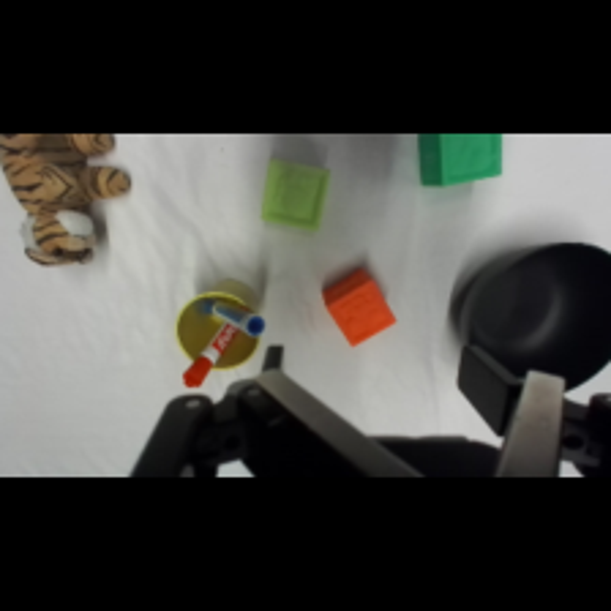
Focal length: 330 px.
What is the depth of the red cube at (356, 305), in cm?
34.3
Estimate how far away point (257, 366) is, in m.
0.417
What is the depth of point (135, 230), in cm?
35.4
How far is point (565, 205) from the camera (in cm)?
36.9
